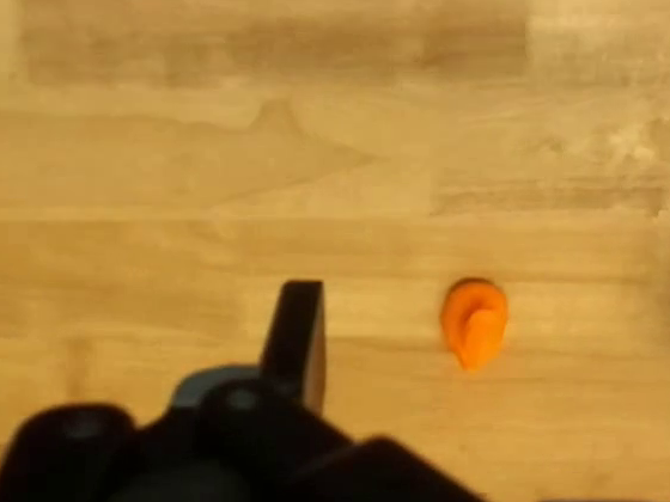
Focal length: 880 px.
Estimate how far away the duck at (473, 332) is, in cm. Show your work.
Physical size ≈ 5.4 cm
Edge pixels: (473, 277), (473, 371)
Size in the image = 371 − 277 = 94 px
Distance from the camera = focal length × physical size ÷ size in the image = 880 × 5.4 ÷ 94 = 50.6 cm
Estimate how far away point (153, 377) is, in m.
0.548
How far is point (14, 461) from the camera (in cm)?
10.1
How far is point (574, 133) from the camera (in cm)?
48.7
